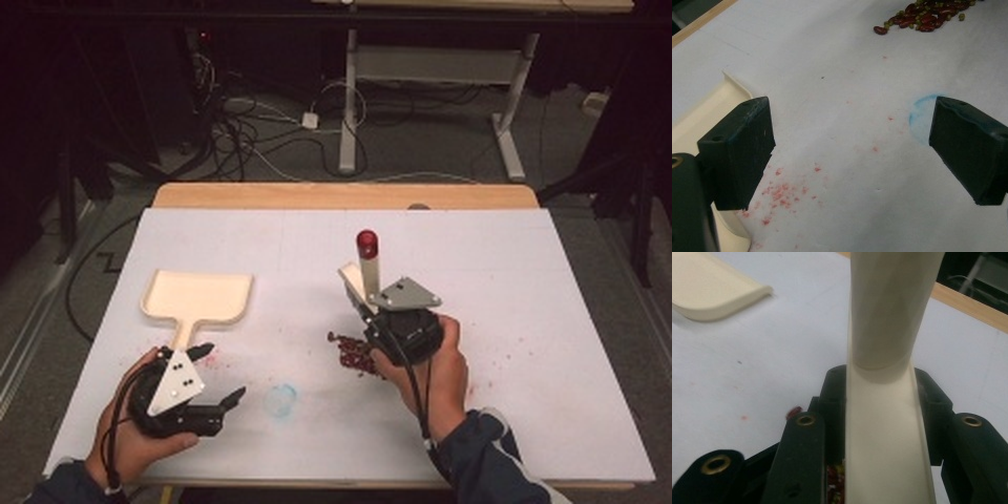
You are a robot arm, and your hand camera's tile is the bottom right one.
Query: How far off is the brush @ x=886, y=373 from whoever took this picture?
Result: The depth is 3.7 inches.
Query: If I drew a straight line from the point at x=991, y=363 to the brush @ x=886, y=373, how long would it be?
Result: approx 10.1 inches
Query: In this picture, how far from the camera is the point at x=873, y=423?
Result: Looks like 3.2 inches.
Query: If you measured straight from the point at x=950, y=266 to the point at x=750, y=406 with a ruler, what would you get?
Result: About 67.2 inches.
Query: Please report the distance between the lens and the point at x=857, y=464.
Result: Approximately 2.9 inches.
